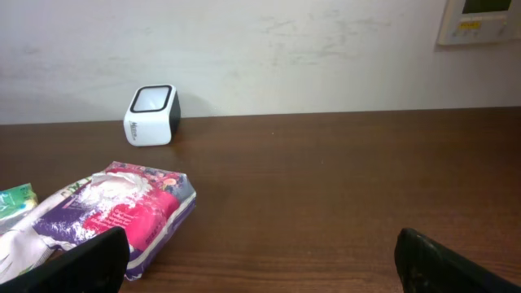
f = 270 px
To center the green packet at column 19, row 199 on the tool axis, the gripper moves 29.8 cm to the left and 12.5 cm down.
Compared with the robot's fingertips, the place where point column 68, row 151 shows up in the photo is higher.
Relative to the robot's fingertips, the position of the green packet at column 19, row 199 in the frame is higher.
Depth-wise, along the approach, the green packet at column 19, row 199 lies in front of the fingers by 19.3 cm.
